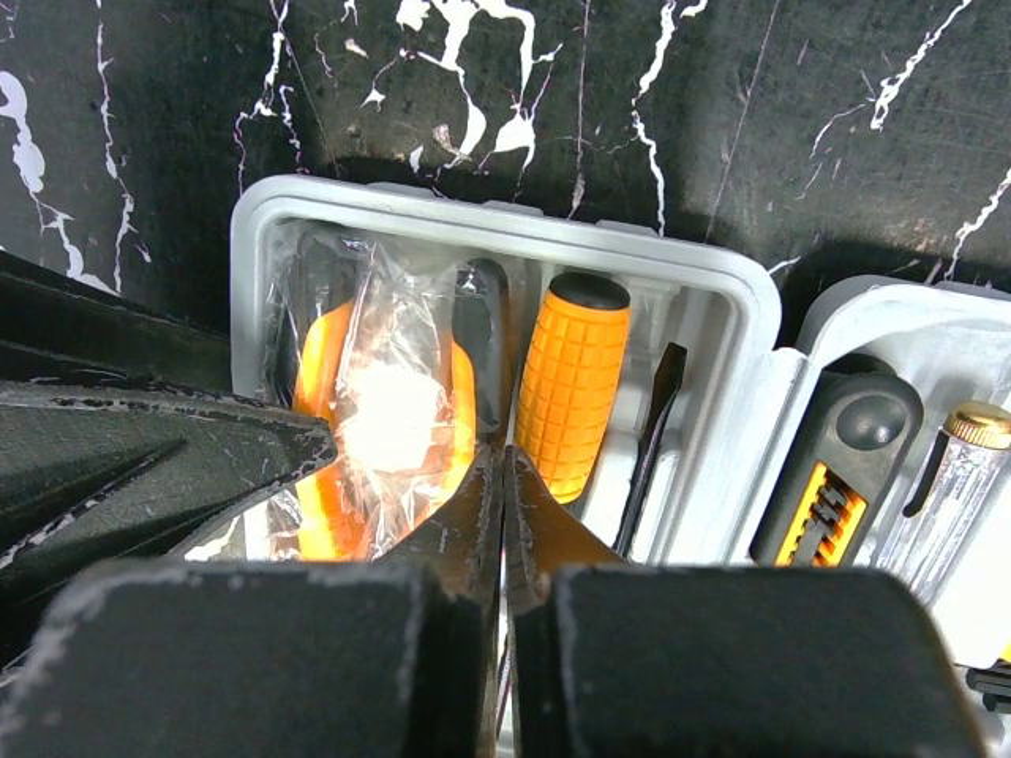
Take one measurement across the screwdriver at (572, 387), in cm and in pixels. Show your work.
True size ≈ 2.1 cm
Opposite edges: (524, 375), (613, 397)
Size in pixels = √((613 - 524)² + (397 - 375)²) = 92 px
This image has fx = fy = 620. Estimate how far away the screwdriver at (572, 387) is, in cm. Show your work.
Distance = focal length × true size / size in pixels = 620 × 2.1 / 92 = 14.2 cm
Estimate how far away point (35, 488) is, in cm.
11.0
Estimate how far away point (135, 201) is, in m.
0.16
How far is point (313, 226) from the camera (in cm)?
13.7
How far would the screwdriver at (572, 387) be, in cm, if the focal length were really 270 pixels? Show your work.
Distance = focal length × true size / size in pixels = 270 × 2.1 / 92 = 6.2 cm
